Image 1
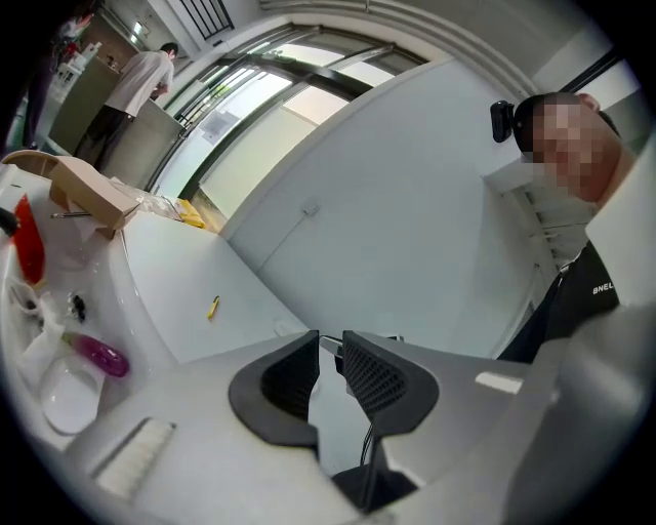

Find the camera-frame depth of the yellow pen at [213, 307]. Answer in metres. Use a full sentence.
The camera's distance to the yellow pen at [213, 307] comes out to 0.386 m.
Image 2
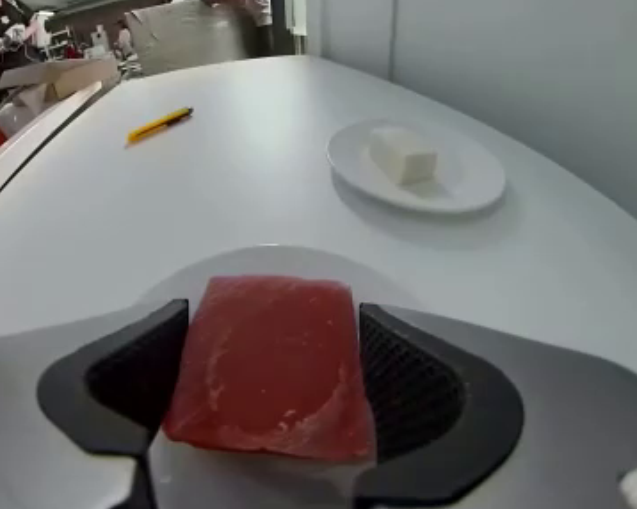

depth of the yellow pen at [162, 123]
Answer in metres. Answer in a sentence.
The depth at the yellow pen at [162, 123] is 0.269 m.
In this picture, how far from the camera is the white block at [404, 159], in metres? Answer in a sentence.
The white block at [404, 159] lies at roughly 0.176 m from the camera.
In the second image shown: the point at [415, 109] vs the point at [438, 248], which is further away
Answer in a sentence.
Of the point at [415, 109] and the point at [438, 248], the one farther from the camera is the point at [415, 109].
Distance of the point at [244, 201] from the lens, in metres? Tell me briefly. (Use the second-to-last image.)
The depth of the point at [244, 201] is 0.857 m.
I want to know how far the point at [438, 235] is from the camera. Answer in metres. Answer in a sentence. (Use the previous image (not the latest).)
Measured from the camera, the point at [438, 235] is 0.847 m away.
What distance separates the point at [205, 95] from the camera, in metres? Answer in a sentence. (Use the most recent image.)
The point at [205, 95] lies at roughly 0.375 m from the camera.
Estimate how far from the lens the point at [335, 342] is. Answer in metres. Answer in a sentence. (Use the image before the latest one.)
Relative to the camera, the point at [335, 342] sits at a depth of 0.310 m.
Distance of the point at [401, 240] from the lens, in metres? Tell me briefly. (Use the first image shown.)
The depth of the point at [401, 240] is 0.854 m.
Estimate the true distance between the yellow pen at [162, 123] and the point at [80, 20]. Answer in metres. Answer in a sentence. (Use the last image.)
distance from the yellow pen at [162, 123] to the point at [80, 20] is roughly 5.469 m
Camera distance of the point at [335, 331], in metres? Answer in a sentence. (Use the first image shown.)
From where the picture was taken, the point at [335, 331] is about 0.863 m away.
